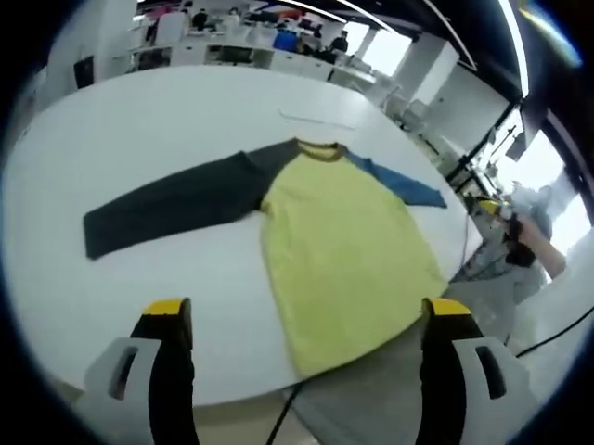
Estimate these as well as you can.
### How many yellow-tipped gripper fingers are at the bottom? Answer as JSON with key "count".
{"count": 2}

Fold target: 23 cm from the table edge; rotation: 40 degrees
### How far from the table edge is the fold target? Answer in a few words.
23 cm

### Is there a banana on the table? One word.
No

### Tell me how far into the scene the white tabletop at column 167, row 111 sits, measured from the camera. [centimetres] Round it.
37 centimeters

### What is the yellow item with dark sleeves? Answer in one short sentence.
It is a long-sleeved shirt.

